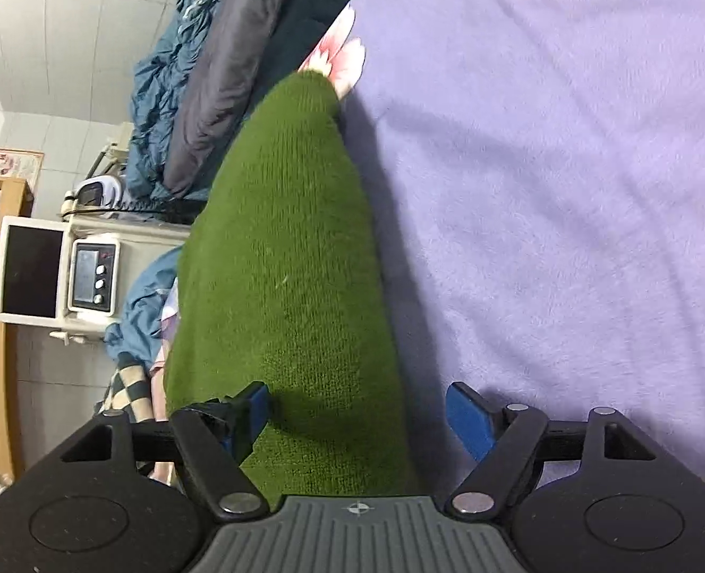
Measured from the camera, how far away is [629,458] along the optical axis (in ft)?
0.21

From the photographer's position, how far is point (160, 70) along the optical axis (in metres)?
1.09

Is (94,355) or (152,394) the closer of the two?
(152,394)

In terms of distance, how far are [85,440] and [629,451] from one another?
0.12 metres

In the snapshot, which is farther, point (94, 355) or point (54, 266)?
point (94, 355)

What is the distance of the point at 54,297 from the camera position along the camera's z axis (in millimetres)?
938

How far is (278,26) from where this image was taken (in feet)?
1.89

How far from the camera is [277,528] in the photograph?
51mm

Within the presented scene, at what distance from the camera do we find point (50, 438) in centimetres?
107.1

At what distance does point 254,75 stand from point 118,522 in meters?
0.81

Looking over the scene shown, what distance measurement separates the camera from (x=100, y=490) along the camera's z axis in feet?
0.17

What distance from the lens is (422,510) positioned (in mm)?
55

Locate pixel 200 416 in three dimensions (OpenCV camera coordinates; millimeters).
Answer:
(-35, 30, 84)

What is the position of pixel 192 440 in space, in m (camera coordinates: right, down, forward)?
(-0.033, 0.031, 0.072)

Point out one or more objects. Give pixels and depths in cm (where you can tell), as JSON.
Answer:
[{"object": "wooden shelf", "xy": [0, 393]}, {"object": "screen", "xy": [51, 276], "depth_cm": 93.3}, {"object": "garment", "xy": [291, 271]}]

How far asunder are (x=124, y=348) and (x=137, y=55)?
1.35m

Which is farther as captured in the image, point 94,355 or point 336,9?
point 94,355

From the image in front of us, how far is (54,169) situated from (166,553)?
7.641 ft
